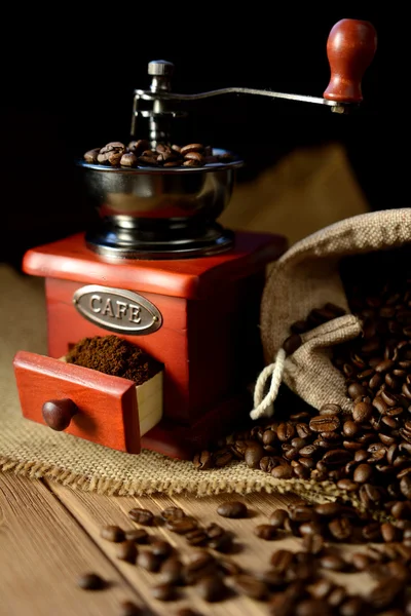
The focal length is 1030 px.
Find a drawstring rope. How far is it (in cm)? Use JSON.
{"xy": [273, 389], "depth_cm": 45.1}
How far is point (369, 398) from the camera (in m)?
0.443
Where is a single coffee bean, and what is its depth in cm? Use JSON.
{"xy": [250, 586], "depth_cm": 37.0}
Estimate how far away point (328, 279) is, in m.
0.492
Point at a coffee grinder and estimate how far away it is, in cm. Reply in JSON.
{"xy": [165, 281], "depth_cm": 43.7}
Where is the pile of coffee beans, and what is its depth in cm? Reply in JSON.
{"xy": [154, 155], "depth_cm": 45.1}
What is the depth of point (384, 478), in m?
0.416
